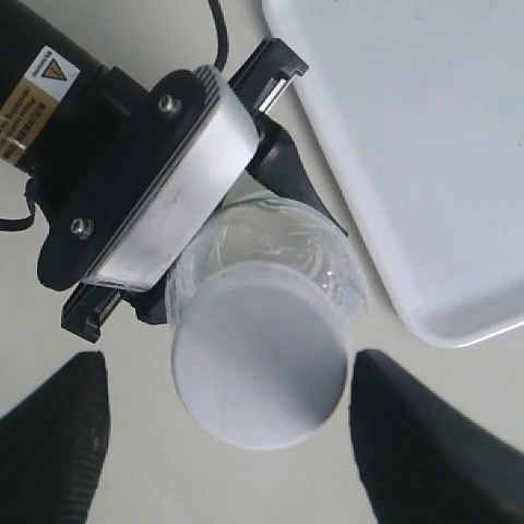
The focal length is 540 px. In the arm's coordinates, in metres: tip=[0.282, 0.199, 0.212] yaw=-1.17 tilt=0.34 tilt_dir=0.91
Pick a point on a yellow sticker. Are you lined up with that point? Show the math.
Yellow sticker: pixel (36, 93)
Where the gripper would land: (232, 392)
Error right in the image ≈ -0.083 m
Error up in the image ≈ 0.081 m
Image right, in the arm's axes = (cos(yaw), sin(yaw)) = (cos(-1.17), sin(-1.17)) = (0.390, -0.921)
Image up, in the arm's axes = (-sin(yaw), cos(yaw)) = (0.921, 0.390)
Move = error right · image right + error up · image up = -0.083 · (0.390, -0.921) + 0.081 · (0.921, 0.390) = (0.042, 0.108) m
Target = tip + move = (0.282, 0.199) + (0.042, 0.108) = (0.324, 0.307) m
Distance to move = √(0.042² + 0.108²) = 0.116 m
Lined up (within 0.02 m)? 0.116 ≥ 0.02, so no
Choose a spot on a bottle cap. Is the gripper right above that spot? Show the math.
Bottle cap: pixel (259, 359)
Where the gripper would land: (232, 392)
Error right in the image ≈ 0.006 m
Error up in the image ≈ 0.008 m
Image right, in the arm's axes = (cos(yaw), sin(yaw)) = (cos(-1.17), sin(-1.17)) = (0.390, -0.921)
Image up, in the arm's axes = (-sin(yaw), cos(yaw)) = (0.921, 0.390)
Move = error right · image right + error up · image up = 0.006 · (0.390, -0.921) + 0.008 · (0.921, 0.390) = (0.010, -0.002) m
Target = tip + move = (0.282, 0.199) + (0.010, -0.002) = (0.292, 0.197) m
Distance to move = √(0.010² + (-0.002)²) = 0.010 m
Lined up (within 0.02 m)? 0.010 < 0.02, so yes
